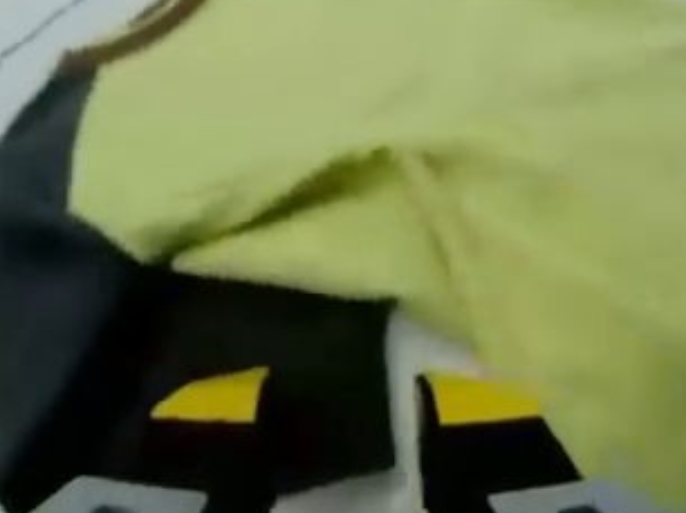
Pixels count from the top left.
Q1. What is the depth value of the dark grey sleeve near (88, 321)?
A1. ~153 mm

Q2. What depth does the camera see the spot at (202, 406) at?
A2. ~94 mm

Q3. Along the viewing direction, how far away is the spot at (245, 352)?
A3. ~147 mm

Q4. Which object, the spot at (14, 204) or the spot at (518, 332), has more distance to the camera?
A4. the spot at (14, 204)

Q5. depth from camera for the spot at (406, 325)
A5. ~151 mm

